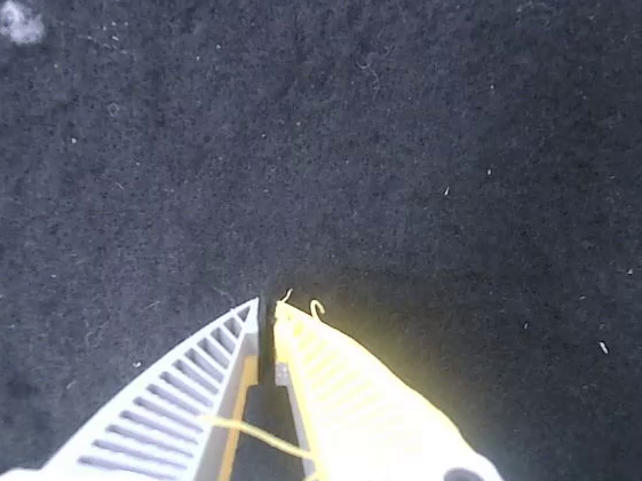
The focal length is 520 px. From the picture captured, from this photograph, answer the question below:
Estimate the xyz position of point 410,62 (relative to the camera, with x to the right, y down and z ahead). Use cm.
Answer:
(2.5, -4.9, 14.5)

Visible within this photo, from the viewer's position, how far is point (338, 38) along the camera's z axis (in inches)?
5.71

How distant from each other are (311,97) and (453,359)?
8.1 cm

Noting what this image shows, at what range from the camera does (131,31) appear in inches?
5.59

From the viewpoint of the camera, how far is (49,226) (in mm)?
140

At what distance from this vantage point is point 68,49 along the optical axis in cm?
14.1

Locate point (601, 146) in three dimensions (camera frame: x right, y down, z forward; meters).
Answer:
(0.078, -0.026, 0.146)

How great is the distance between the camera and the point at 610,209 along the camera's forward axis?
146 mm

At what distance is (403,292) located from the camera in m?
0.142

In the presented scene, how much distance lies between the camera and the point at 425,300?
5.60 inches

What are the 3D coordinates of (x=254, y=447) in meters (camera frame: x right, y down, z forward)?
(-0.018, 0.055, 0.139)

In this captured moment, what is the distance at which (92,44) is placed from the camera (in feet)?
0.464

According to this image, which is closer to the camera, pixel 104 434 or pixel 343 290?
pixel 104 434

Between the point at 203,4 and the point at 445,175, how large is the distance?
8.2 cm

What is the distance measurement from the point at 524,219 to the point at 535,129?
0.99 inches

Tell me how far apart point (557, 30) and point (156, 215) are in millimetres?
123

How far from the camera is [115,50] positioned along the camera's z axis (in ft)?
0.465

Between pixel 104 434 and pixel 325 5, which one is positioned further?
pixel 325 5

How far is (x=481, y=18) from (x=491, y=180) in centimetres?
4.5

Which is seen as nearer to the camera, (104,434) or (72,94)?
(104,434)
